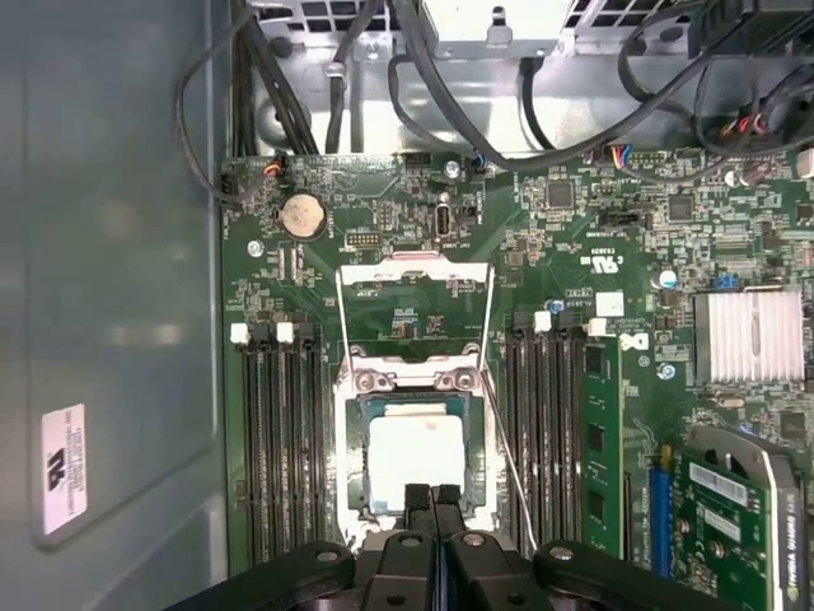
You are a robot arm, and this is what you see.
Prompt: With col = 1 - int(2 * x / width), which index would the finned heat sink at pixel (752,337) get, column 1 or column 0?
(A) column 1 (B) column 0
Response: B

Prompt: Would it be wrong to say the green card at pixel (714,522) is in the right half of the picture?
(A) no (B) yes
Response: A

